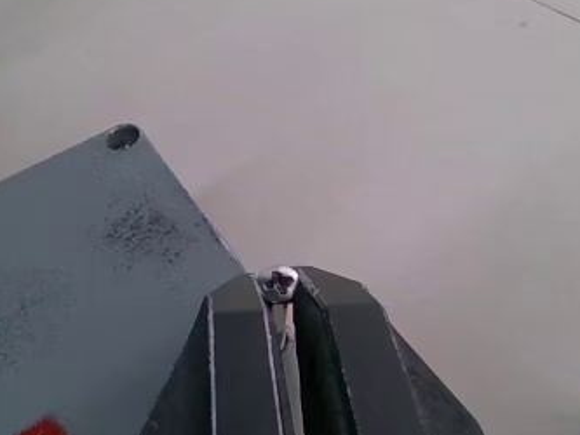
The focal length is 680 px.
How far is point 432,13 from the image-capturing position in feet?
0.916

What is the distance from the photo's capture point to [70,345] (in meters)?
0.109

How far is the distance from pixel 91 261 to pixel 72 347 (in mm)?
18

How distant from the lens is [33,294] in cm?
11.6

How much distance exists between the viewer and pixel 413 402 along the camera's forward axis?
2.65 inches

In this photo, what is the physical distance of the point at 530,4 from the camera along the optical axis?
0.278 meters

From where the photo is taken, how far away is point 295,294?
9.2 cm

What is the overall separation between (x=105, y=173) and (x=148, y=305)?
0.120 ft

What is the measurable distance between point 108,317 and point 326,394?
5.4cm

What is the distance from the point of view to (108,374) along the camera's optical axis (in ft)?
0.343

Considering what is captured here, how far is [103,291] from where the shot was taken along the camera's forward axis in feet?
0.379

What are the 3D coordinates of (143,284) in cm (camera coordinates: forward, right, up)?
(11.6, -2.5, -1.2)

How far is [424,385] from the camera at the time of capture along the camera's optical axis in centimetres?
7.1

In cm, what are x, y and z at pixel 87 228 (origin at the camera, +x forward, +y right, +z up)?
(12.6, -3.8, -0.2)

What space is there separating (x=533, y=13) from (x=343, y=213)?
0.123 m

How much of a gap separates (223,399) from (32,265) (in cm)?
6.9

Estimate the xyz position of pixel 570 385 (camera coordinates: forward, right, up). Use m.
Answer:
(0.171, 0.068, -0.041)
